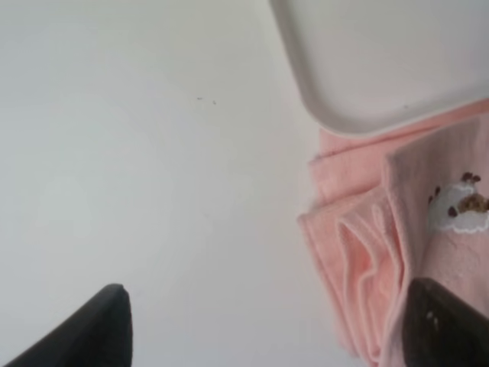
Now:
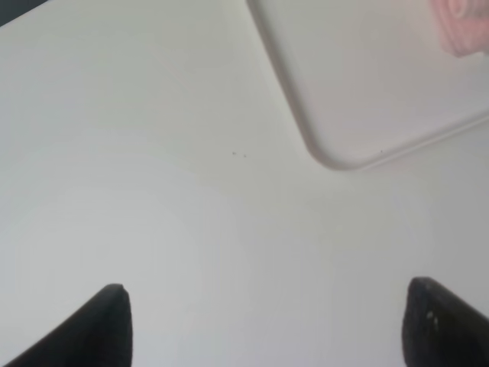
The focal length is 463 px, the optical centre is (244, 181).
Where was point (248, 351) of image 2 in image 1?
[213, 346]
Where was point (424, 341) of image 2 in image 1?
on the gripper
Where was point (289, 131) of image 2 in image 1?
[277, 69]
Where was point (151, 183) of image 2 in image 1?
[83, 133]
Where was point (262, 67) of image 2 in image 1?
out of view
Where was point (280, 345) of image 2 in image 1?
[254, 341]
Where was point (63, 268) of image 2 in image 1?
out of view
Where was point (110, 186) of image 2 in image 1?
[26, 135]
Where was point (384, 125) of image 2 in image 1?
[414, 66]
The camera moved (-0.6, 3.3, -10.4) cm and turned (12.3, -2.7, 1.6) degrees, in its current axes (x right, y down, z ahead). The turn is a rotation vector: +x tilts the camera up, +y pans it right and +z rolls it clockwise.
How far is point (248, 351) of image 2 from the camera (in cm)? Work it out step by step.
Same point in image 1: (213, 346)
Lens distortion: small
Without the rotation = (213, 346) rotated by (-12.3, 2.7, -1.6) degrees = (239, 469)
Disparity in y = 469 - 351 = 118 px
Pixels from centre = 469 - 181 = 288 px
Depth = (focal length · move down - pixels from centre · move ahead) / disparity = (463 · 3.3 - 288 · (-10.4)) / 118 = (1527.9 - (-2995.2)) / 118 = 4523.1 / 118 = 38.3 cm
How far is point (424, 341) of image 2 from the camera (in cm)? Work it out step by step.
Same point in image 1: it moves with the camera, so can't triangulate
Depth ≈ 9.9 cm
